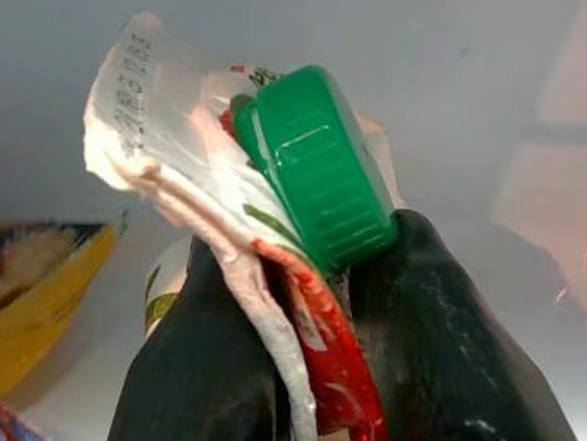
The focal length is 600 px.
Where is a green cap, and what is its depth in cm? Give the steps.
Location: (300, 132)
Edge pixels: (273, 84), (364, 258)
Apparent size = √((364 − 273)² + (258 − 84)²) = 196 px
Real size ≈ 2.6 cm
Depth = focal length × real size ÷ apparent size = 600 × 2.6 ÷ 196 = 8.0 cm
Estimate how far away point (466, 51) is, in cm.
19.9
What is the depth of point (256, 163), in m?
0.076
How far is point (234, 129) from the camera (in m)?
0.080
